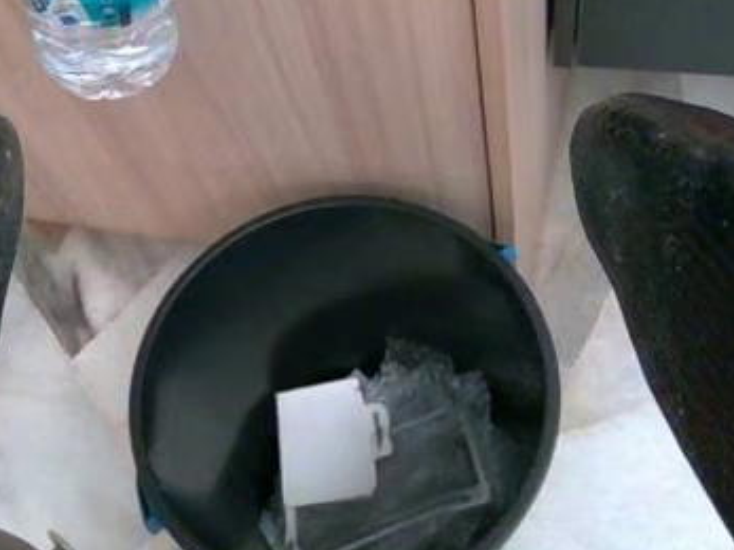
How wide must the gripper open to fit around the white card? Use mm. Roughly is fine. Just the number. 75
